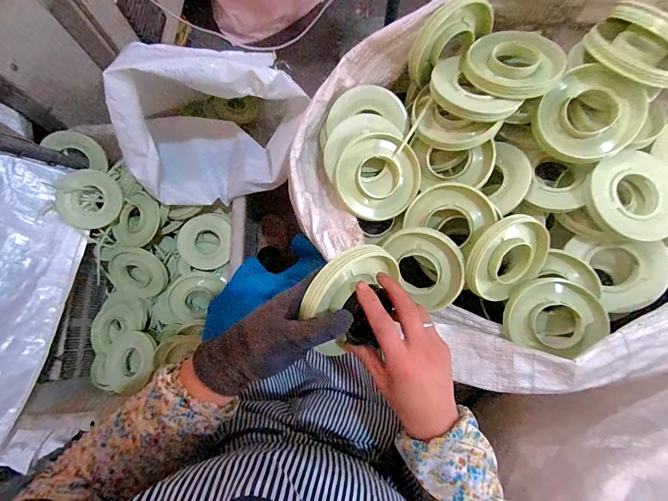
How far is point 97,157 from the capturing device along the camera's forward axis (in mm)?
729

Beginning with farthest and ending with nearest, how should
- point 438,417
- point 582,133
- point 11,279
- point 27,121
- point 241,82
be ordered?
point 27,121 > point 11,279 > point 241,82 > point 582,133 > point 438,417

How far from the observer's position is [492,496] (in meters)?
0.285

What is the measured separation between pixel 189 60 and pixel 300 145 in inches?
8.58

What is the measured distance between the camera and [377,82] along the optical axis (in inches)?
20.27

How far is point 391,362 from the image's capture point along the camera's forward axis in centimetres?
28.4

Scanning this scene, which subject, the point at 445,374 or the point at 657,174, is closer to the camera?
the point at 445,374

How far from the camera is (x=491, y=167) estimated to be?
46.7 centimetres

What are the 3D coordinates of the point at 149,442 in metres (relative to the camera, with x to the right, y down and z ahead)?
(-0.173, 0.180, 0.292)

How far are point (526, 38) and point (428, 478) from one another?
57.5 cm

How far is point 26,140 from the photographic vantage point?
0.664m

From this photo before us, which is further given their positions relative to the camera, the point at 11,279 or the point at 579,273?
the point at 11,279

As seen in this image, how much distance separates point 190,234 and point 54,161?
1.111 feet

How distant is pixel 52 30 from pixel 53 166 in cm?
27.6

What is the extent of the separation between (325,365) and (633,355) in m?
0.409

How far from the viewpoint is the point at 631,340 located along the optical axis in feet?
1.324

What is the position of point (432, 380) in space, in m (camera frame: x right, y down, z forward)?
(0.090, 0.119, 0.284)

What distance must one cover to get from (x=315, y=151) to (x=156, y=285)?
515 millimetres

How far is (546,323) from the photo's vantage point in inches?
19.28

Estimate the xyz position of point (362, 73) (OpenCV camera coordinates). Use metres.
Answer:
(0.047, -0.286, 0.501)

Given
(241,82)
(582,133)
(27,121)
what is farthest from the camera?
(27,121)

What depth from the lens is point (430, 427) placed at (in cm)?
28.5

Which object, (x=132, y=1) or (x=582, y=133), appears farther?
(x=132, y=1)
